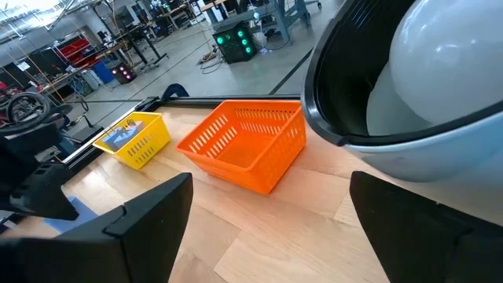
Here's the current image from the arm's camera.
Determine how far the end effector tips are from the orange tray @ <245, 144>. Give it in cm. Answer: 26.8
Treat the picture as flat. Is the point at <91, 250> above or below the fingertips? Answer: below
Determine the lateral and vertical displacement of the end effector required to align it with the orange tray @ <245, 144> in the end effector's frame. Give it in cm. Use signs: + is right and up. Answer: (-1.8, -8.3)
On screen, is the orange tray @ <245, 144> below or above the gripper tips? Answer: above
